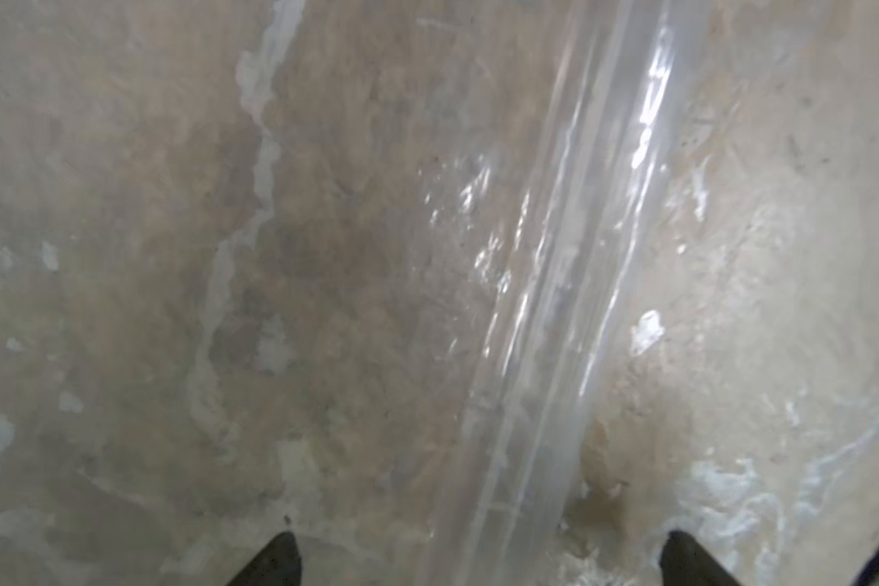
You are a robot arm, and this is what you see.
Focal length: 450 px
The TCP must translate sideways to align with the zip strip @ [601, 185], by 3 cm to the right.
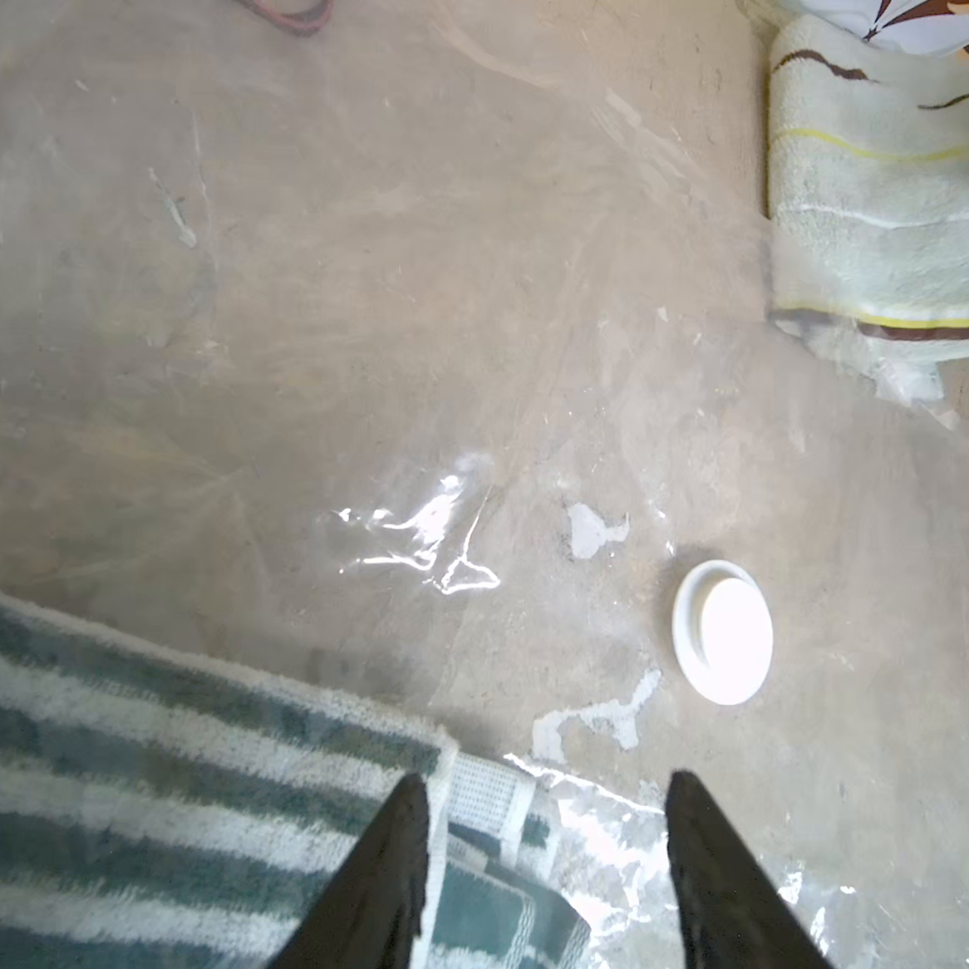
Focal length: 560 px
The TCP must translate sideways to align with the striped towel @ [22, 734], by 11 cm to the left.
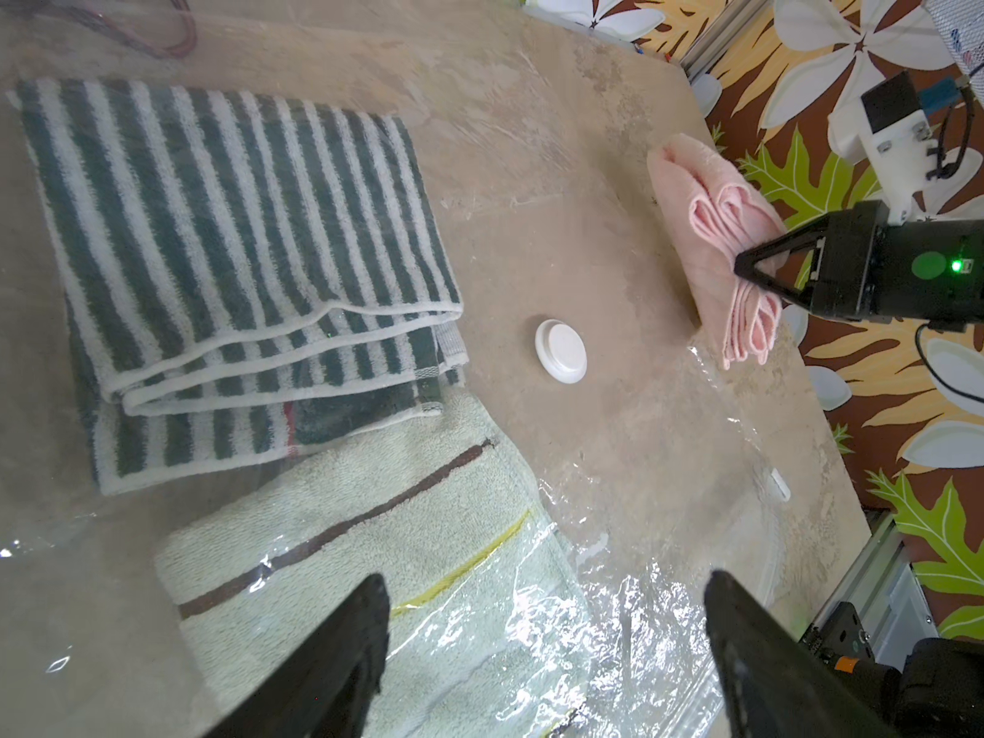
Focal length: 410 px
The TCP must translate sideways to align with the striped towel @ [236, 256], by 17 cm to the left.
